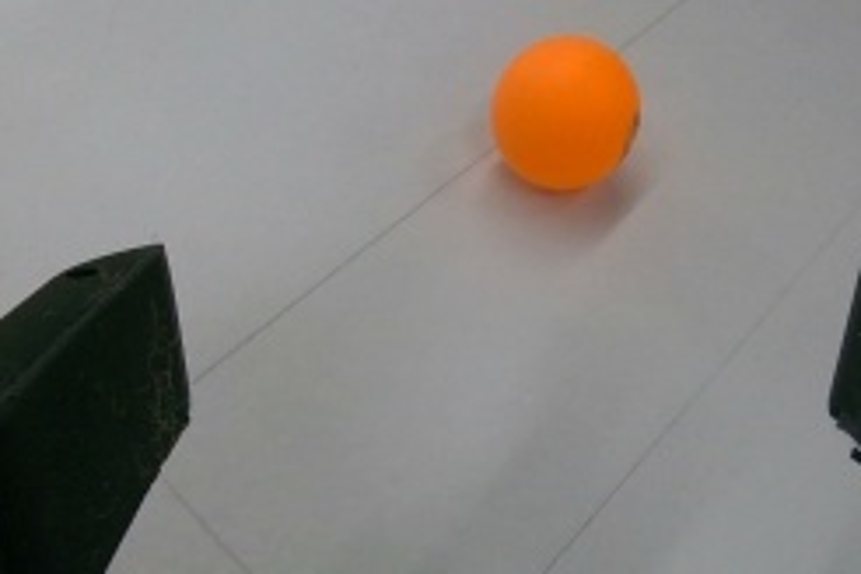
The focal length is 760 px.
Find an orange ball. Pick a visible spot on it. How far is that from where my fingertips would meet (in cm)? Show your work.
Where the fingertips would meet: at (495, 317), depth ≈ 10.8 cm
Orange ball: at (568, 103), depth ≈ 18.9 cm
Ahead = object depth - fingertip depth = 18.9 - 10.8 = 8.1 cm
Right of the fingertips ≈ 2.2 cm
Down from the fingertips ≈ -5.7 cm
Total distance = sqrt(ahead^2 + right^2 + down^2) = sqrt(8.1^2 + 2.2^2 + (-5.7)^2) = 10.1 cm
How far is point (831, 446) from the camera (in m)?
0.176
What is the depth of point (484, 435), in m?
0.178
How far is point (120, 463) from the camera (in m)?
0.082
